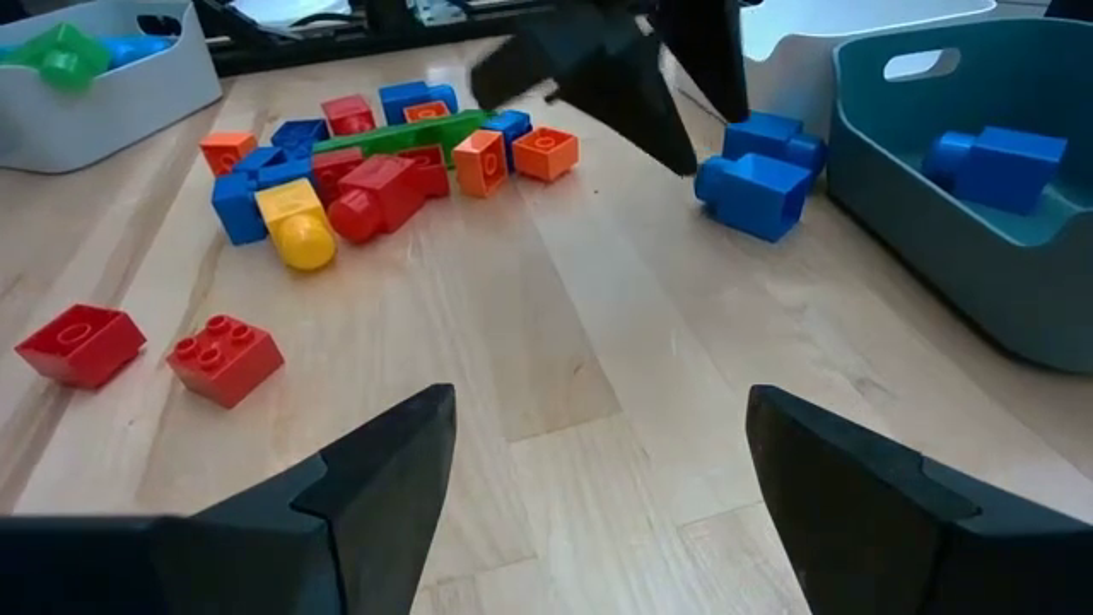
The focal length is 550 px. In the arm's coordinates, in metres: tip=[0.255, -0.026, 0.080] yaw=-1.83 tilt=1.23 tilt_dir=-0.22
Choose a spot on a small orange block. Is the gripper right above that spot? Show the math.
Small orange block: at (480, 152)
Going straight down, the gripper lands at: (618, 603)
Gap right in the picture ≈ -0.062 m
Gap up in the picture ≈ 0.258 m
Picture right, in the arm's axes = (cos(yaw), sin(yaw)) = (cos(-1.83), sin(-1.83)) = (-0.256, -0.967)
Picture up, in the arm's axes = (-sin(yaw), cos(yaw)) = (0.967, -0.256)
Move = gap right * picture right + gap up * picture up = -0.062 * (-0.256, -0.967) + 0.258 * (0.967, -0.256) = (0.265, -0.006) m
New position = tip + move = (0.255, -0.026) + (0.265, -0.006) = (0.520, -0.032) m
Length of the move = sqrt(0.265^2 + (-0.006)^2) = 0.265 m
Lined up (within 0.02 m)? 0.265 >= 0.02, so no
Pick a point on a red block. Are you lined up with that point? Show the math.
Red block: at (222, 361)
Going straight down, the gripper lands at: (618, 603)
Gap right in the picture ≈ -0.160 m
Gap up in the picture ≈ 0.094 m
Picture right, in the arm's axes = (cos(yaw), sin(yaw)) = (cos(-1.83), sin(-1.83)) = (-0.256, -0.967)
Picture up, in the arm's axes = (-sin(yaw), cos(yaw)) = (0.967, -0.256)
Move = gap right * picture right + gap up * picture up = -0.160 * (-0.256, -0.967) + 0.094 * (0.967, -0.256) = (0.132, 0.131) m
New position = tip + move = (0.255, -0.026) + (0.132, 0.131) = (0.387, 0.105) m
Length of the move = sqrt(0.132^2 + 0.131^2) = 0.186 m
Lined up (within 0.02 m)? 0.186 >= 0.02, so no
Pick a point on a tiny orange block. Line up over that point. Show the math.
Tiny orange block: at (549, 147)
Going straight down, the gripper lands at: (618, 603)
Gap right in the picture ≈ -0.020 m
Gap up in the picture ≈ 0.278 m
Picture right, in the arm's axes = (cos(yaw), sin(yaw)) = (cos(-1.83), sin(-1.83)) = (-0.256, -0.967)
Picture up, in the arm's axes = (-sin(yaw), cos(yaw)) = (0.967, -0.256)
Move = gap right * picture right + gap up * picture up = -0.020 * (-0.256, -0.967) + 0.278 * (0.967, -0.256) = (0.274, -0.052) m
New position = tip + move = (0.255, -0.026) + (0.274, -0.052) = (0.529, -0.078) m
Length of the move = sqrt(0.274^2 + (-0.052)^2) = 0.279 m
Lined up to begin with (within 0.02 m)? 0.279 >= 0.02, so no
